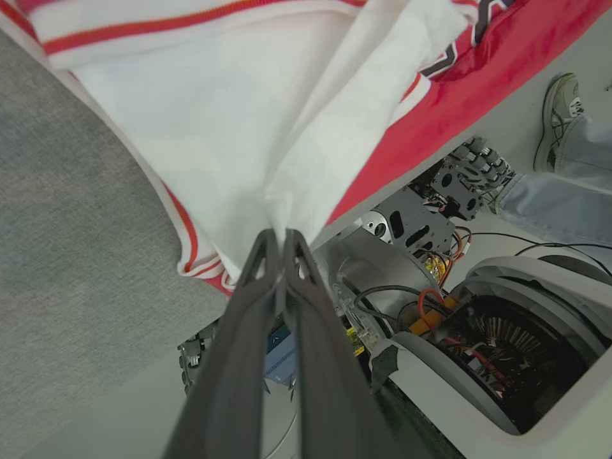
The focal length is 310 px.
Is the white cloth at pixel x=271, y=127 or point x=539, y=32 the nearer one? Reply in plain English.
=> The white cloth at pixel x=271, y=127, I think.
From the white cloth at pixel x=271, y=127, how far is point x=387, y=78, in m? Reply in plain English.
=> It's about 0.053 metres.
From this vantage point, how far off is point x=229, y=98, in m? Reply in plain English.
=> That's 0.133 metres.
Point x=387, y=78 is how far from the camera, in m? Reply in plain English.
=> Approximately 0.131 metres.
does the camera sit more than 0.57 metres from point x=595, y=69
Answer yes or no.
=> yes
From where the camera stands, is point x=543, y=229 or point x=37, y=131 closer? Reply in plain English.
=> Point x=37, y=131 is nearer the lens.
